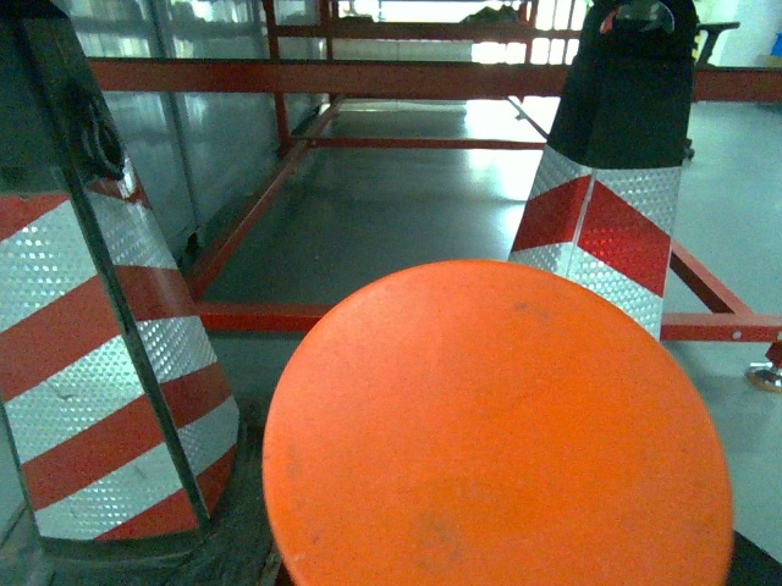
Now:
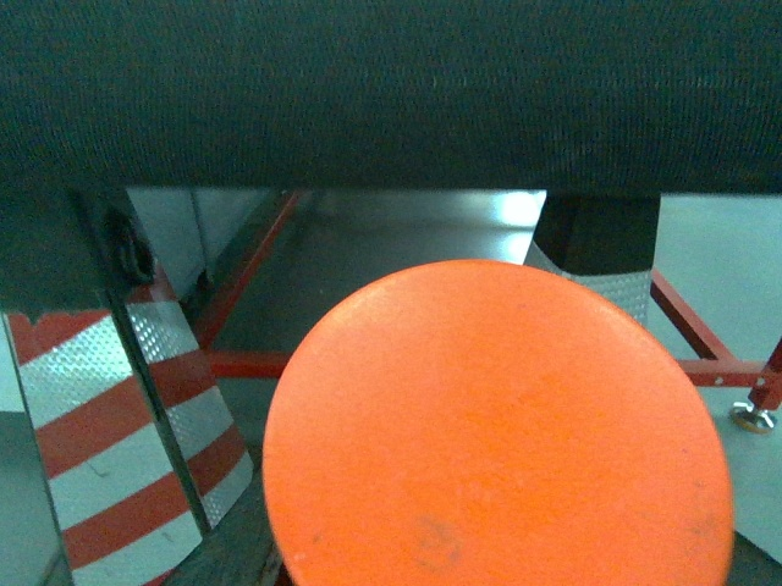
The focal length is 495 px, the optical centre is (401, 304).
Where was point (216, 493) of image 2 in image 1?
[196, 429]
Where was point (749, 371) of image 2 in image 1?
[769, 324]
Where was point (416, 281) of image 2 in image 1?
moved
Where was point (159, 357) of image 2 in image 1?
[128, 261]
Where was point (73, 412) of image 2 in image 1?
[29, 319]
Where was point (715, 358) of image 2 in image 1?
[732, 312]
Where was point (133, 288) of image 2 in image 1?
[98, 177]
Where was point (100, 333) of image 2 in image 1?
[58, 223]
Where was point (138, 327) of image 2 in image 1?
[103, 222]
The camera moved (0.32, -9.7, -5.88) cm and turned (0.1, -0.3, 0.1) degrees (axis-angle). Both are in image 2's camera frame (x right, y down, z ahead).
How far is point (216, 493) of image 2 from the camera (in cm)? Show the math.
Match in image 1: (196, 429)
Lens distortion: small
Corrected for the turn = (196, 429) rotated by (-0.1, 0.3, -0.1) degrees = (199, 430)
Disparity in y = 430 - 493 = -63 px
Pixels from centre = 430 - 304 = 126 px
Depth = (focal length * move down - pixels from centre * move ahead) / disparity = (495 * (-9.7) - 126 * (-5.88)) / (-63) = (-4801.5 - (-740.88)) / (-63) = -4060.62 / (-63) = 64.5 cm
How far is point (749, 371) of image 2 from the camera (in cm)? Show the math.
Match in image 1: (769, 324)
Lens distortion: small
Corrected for the turn = (769, 324) rotated by (-0.1, 0.3, -0.1) degrees = (773, 324)
Disparity in y = 324 - 371 = -47 px
Pixels from centre = 324 - 304 = 20 px
Depth = (focal length * move down - pixels from centre * move ahead) / disparity = (495 * (-9.7) - 20 * (-5.88)) / (-47) = (-4801.5 - (-117.6)) / (-47) = -4683.9 / (-47) = 99.7 cm
